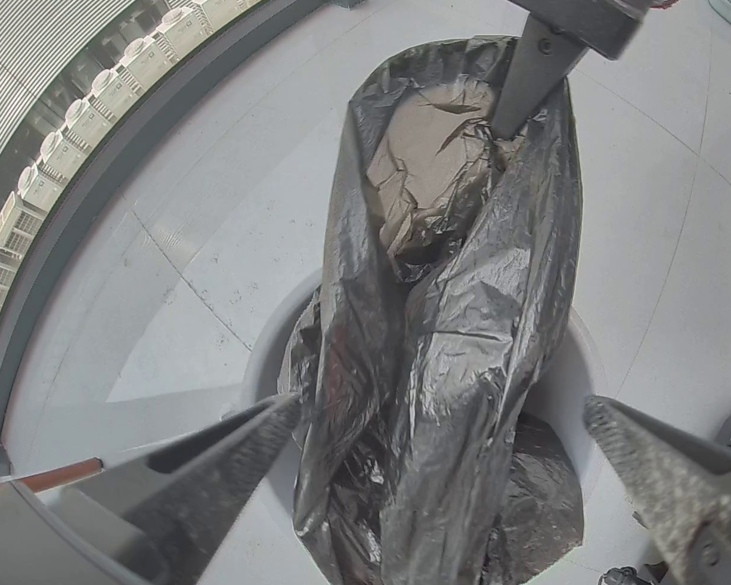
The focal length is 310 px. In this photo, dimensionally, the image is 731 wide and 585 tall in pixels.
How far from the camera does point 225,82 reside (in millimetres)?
551

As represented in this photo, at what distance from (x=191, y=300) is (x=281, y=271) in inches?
6.20

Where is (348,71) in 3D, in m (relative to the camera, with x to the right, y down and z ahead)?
(-0.050, -0.418, 0.509)

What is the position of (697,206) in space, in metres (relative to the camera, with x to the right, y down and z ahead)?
(0.618, -0.144, 0.357)

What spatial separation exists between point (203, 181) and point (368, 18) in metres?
0.50

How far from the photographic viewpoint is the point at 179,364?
1.499 feet

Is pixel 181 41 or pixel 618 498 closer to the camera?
pixel 618 498

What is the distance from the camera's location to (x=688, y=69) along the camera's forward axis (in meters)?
0.39

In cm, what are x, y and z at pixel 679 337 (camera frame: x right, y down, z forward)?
(49.0, 9.4, 33.8)

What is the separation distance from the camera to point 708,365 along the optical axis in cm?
31.7

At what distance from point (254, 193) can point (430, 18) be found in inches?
21.14

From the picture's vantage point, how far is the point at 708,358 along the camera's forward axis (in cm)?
31.9

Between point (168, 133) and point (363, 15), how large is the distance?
49.3 cm

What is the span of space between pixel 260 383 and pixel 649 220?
594 mm

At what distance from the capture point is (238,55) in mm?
531

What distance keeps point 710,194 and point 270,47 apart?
3.270ft

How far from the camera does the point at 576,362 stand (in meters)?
0.15

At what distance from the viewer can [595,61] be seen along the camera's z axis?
1.432ft

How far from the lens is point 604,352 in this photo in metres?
0.36

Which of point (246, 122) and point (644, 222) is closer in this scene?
point (644, 222)
